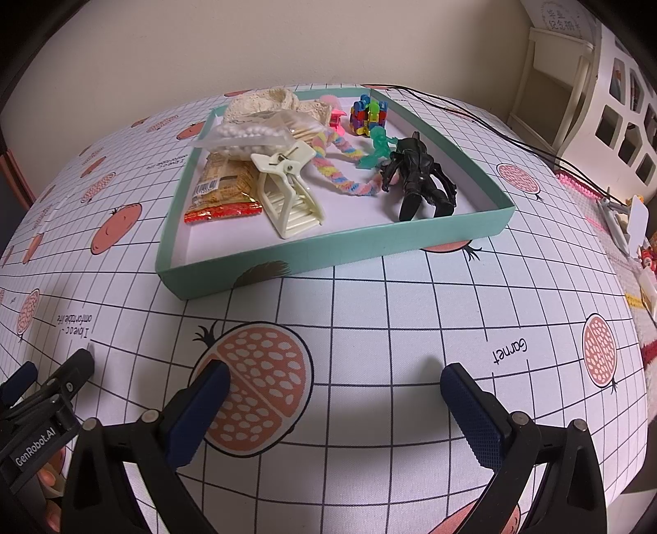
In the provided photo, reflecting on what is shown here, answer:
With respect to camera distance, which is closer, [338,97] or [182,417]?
[182,417]

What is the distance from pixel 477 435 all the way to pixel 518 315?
0.10 meters

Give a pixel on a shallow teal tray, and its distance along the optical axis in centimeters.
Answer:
(328, 258), 13.6 centimeters

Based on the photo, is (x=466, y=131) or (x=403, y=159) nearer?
(x=403, y=159)

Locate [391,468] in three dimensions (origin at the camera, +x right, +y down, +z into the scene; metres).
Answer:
(0.026, 0.079, 0.089)

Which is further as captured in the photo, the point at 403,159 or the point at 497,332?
the point at 403,159

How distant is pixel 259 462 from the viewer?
3.53 inches

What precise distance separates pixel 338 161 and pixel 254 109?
0.336ft

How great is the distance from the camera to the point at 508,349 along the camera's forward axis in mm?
117

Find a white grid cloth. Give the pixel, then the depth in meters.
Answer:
(369, 311), 0.131 meters

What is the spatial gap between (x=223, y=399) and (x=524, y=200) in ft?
1.00

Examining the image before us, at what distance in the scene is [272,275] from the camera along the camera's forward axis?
0.446 feet

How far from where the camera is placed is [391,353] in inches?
4.66

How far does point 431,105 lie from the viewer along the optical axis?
0.34 m

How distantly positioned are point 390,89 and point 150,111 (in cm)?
60.5

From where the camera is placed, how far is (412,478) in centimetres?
8.6

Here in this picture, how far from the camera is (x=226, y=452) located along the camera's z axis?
0.299 ft

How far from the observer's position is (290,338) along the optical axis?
12.3 cm

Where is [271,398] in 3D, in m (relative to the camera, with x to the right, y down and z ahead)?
(-0.028, 0.050, 0.106)
